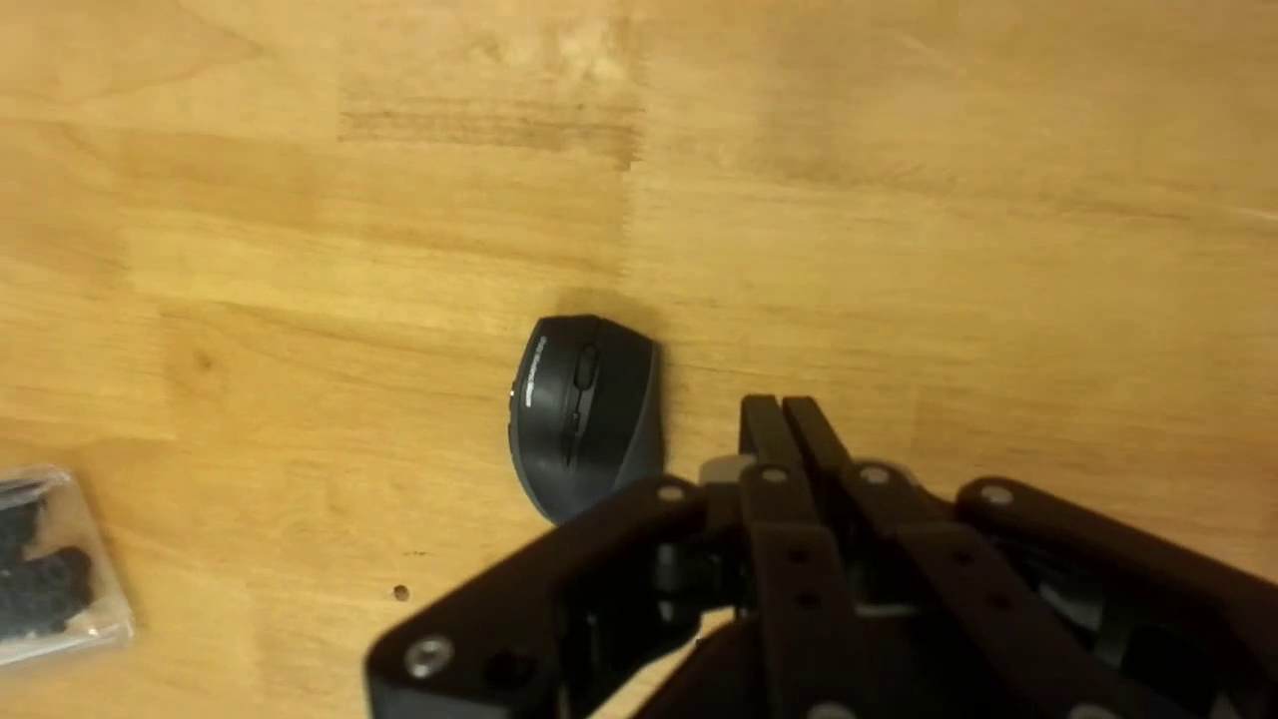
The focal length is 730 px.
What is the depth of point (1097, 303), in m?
0.293
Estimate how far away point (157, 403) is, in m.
0.377
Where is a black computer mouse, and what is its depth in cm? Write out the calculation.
Position in the image: (587, 442)
Edges: (510, 422), (660, 414)
Size in pixels = √((660 - 510)² + (422 - 414)²) = 150 px
Physical size ≈ 6.6 cm
Distance from the camera = focal length · physical size / size in pixels = 730 · 6.6 / 150 = 32.1 cm
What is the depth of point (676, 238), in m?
0.312
